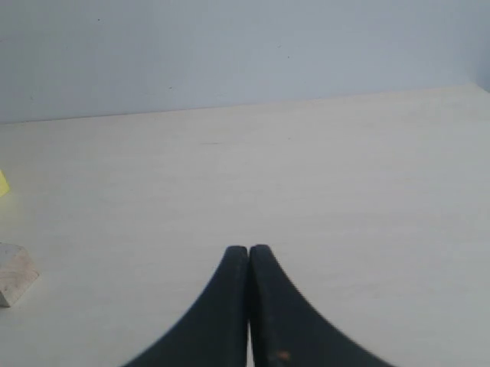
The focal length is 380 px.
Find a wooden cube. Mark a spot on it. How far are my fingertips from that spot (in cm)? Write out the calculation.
Where the fingertips would meet: pixel (248, 275), depth: about 12.0 cm
Wooden cube: pixel (15, 273), depth: about 34.3 cm
Ahead = object depth - fingertip depth = 34.3 - 12.0 = 22.3 cm
Right of the fingertips: about -20.7 cm
Down from the fingertips: about 6.0 cm
Distance = sqrt(ahead^2 + right^2 + down^2) = sqrt(22.3^2 + (-20.7)^2 + 6.0^2) = 31.0 cm
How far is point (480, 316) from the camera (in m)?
0.298
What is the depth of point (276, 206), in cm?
43.6
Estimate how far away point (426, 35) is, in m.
0.631
